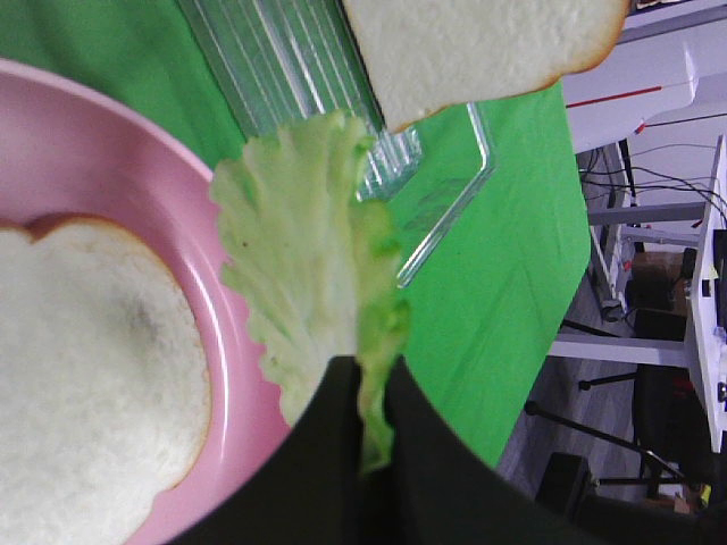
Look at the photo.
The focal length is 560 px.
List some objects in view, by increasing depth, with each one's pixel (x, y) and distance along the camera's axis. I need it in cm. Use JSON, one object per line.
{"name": "white bread slice", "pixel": [105, 387], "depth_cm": 16.1}
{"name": "pink plate", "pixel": [66, 145], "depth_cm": 16.7}
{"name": "clear plastic container", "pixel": [274, 63], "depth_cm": 25.9}
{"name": "white bread slice", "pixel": [420, 58], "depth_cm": 29.3}
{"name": "black office chair", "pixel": [671, 434], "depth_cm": 210.4}

